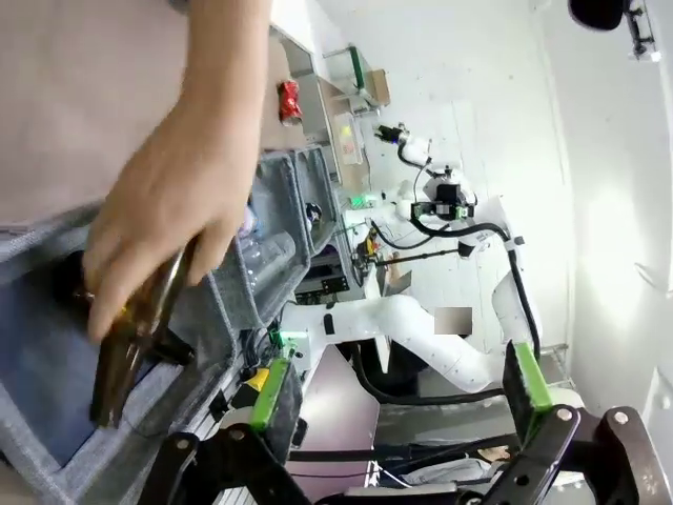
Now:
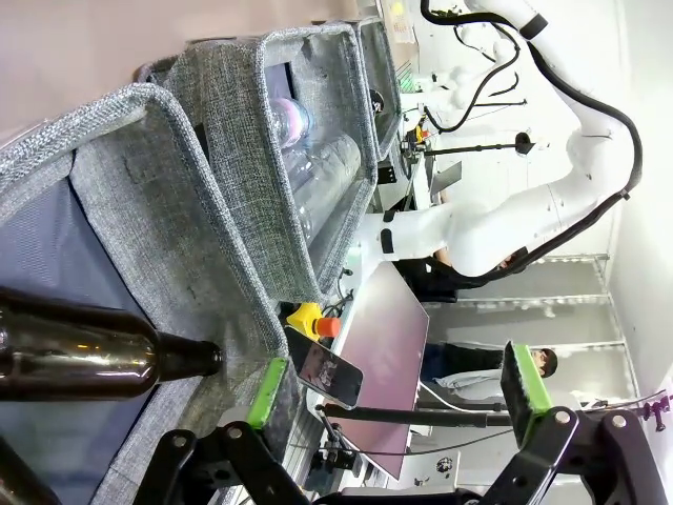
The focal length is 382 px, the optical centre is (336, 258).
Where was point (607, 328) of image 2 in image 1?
hidden
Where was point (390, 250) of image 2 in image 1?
[332, 332]
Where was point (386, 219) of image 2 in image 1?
[328, 307]
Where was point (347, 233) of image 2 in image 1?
[283, 294]
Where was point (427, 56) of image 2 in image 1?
[378, 175]
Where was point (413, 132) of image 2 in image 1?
[364, 244]
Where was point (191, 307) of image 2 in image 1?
[178, 323]
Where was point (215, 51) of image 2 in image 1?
hidden
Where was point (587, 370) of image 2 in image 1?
hidden
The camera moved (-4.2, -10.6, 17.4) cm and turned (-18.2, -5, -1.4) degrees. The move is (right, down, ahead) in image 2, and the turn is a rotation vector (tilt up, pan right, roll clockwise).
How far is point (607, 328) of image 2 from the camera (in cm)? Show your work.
Same point in image 1: hidden, so can't triangulate
Depth ≈ 310.4 cm
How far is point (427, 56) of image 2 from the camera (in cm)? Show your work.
Same point in image 1: (378, 175)
Lens distortion: too large to triangulate
Depth ≈ 261.3 cm
